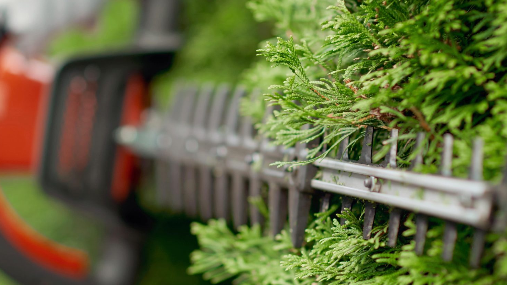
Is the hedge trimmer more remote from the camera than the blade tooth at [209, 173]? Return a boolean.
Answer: True
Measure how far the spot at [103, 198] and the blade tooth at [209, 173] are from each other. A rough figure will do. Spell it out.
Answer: Sixteen centimetres.
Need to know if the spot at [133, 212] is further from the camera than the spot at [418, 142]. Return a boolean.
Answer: True
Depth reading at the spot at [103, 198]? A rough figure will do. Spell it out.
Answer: Sixty-six centimetres.
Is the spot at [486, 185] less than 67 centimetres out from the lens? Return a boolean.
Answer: True
